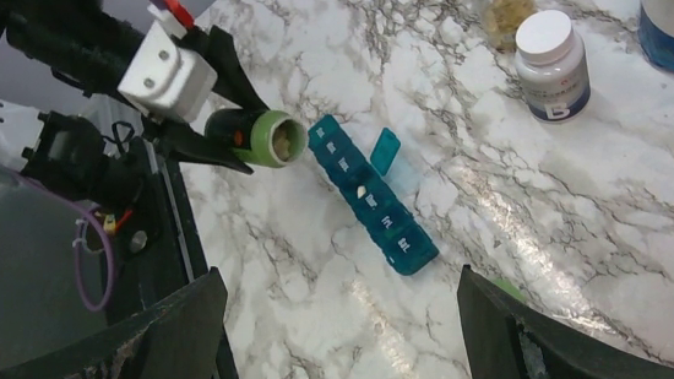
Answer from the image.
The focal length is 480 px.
Should a hand pushing the white-capped bottle at <550, 64> toward the gripper rest on its right side, camera's view?
1. yes 2. no
1. yes
With columns numbered from the left edge, is the column shift that would bring the white-capped bottle at <550, 64> to the centre positive or negative?
1. positive 2. negative
2. negative
